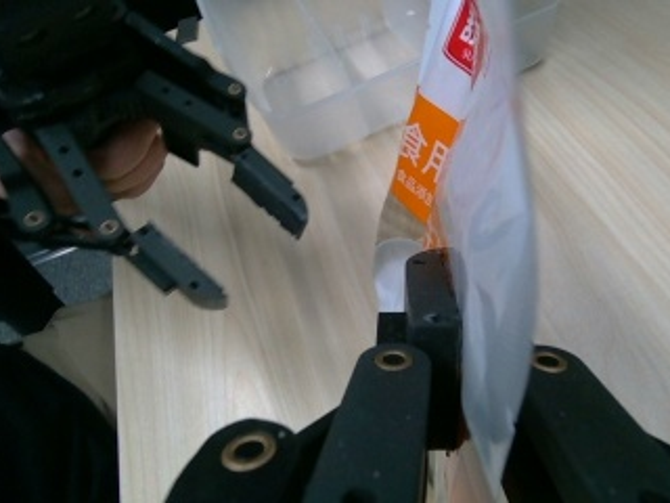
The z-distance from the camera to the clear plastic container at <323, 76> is 383 mm.
